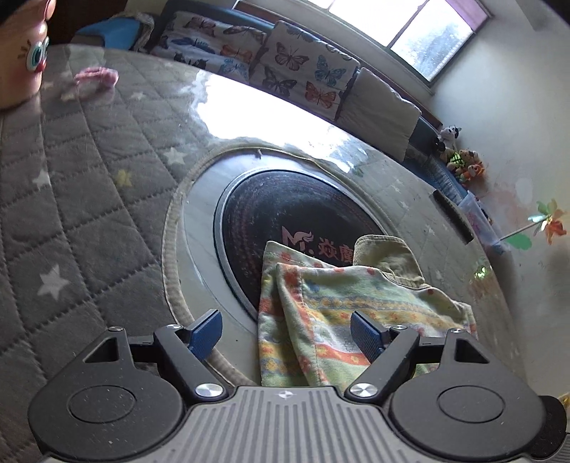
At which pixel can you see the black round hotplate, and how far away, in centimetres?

(285, 214), 26.8 centimetres

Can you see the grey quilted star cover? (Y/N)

Y

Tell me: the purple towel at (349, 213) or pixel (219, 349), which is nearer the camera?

no purple towel in this image

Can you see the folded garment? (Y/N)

Y

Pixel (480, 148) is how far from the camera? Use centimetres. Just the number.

165.0

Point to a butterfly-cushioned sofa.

(296, 64)

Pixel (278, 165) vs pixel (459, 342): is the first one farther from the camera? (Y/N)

Y

